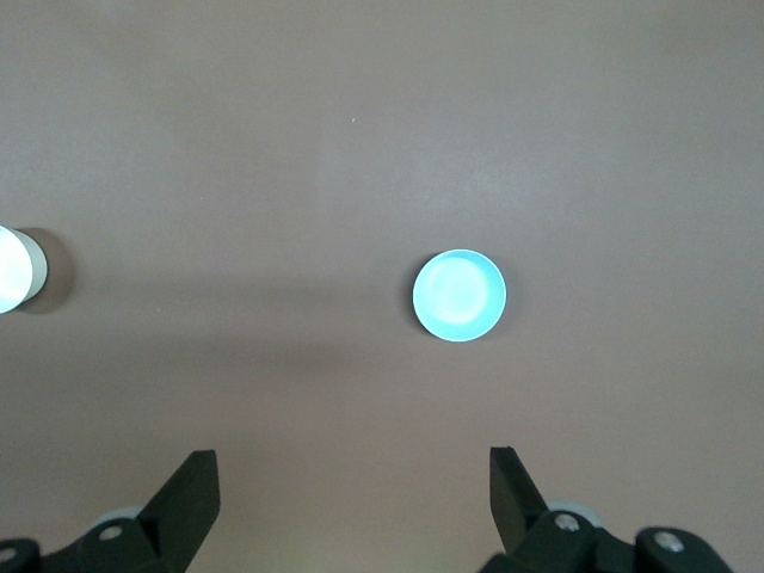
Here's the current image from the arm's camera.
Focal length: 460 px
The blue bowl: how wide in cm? 12.3
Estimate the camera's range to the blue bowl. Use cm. 63.4
